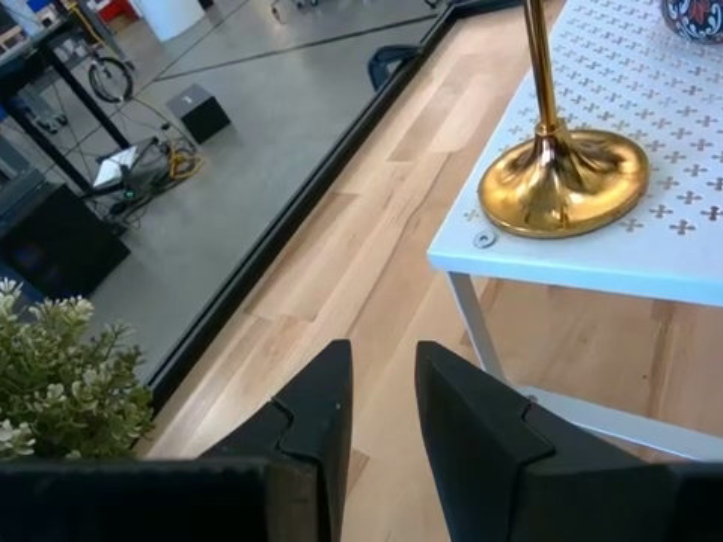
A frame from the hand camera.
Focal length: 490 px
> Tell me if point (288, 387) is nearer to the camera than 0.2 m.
yes
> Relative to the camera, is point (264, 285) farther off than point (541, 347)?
yes
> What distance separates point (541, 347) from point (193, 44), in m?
5.680 m
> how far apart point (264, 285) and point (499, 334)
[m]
0.253 m
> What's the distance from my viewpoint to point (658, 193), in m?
0.191 m
